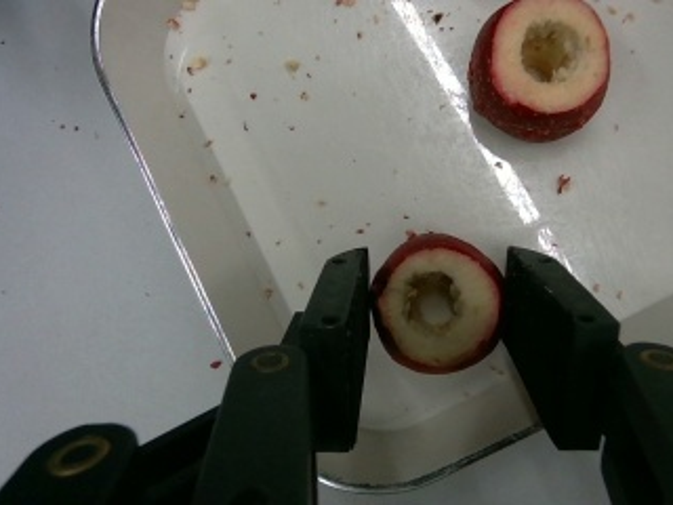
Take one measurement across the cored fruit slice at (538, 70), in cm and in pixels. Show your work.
Actual size ≈ 2.8 cm
Endpoints: (470, 70), (608, 70)
Size in the image = 608 − 470 = 138 px
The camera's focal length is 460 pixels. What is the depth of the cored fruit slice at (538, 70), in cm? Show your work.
Depth = focal length × actual size / size in the image = 460 × 2.8 / 138 = 9.3 cm
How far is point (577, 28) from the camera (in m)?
0.094
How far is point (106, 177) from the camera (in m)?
0.134
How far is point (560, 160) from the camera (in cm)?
11.2
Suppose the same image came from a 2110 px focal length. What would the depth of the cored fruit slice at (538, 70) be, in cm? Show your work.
Depth = focal length × actual size / size in the image = 2110 × 2.8 / 138 = 42.8 cm
